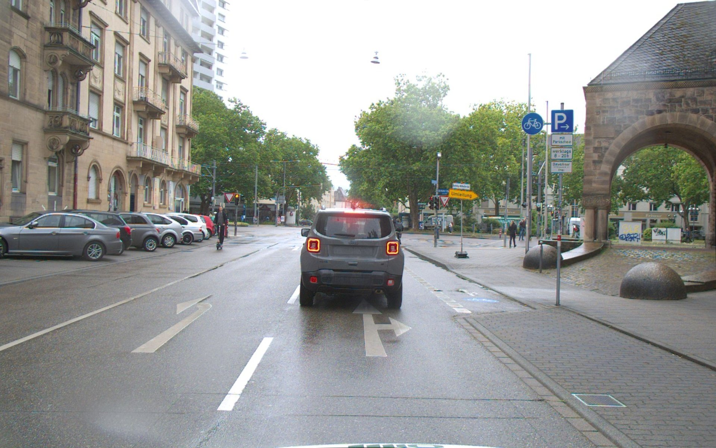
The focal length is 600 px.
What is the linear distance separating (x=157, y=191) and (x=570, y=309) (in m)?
39.1

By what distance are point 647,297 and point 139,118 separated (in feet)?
120

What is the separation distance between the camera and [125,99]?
1508 inches

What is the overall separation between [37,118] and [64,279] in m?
15.8

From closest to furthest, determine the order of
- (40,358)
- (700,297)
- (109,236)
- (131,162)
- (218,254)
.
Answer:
(40,358) → (700,297) → (109,236) → (218,254) → (131,162)

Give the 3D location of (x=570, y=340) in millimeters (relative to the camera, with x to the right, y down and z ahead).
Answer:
(2736, 1513, 7971)

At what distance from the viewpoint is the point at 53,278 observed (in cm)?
1460

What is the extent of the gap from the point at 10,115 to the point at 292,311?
21203mm

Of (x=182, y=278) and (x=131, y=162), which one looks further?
(x=131, y=162)

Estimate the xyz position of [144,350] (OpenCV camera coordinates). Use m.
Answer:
(-2.56, 1.45, 7.05)

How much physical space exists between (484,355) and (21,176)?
84.1ft

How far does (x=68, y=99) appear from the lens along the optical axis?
99.1 ft

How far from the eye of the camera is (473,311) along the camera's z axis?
34.5ft

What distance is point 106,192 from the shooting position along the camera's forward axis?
35.3 meters

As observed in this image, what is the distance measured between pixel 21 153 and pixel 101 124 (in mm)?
8550

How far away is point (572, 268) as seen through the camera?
62.1ft

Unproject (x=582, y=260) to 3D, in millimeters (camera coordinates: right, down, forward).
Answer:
(7413, 1305, 20419)

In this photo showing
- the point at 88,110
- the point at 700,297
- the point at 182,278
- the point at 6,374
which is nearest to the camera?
the point at 6,374

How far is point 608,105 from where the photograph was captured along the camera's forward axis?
24.4m

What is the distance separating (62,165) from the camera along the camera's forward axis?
1178 inches

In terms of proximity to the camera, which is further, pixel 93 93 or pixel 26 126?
pixel 93 93

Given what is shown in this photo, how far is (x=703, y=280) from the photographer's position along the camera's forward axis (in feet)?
45.4

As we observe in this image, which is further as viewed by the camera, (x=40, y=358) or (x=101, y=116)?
(x=101, y=116)
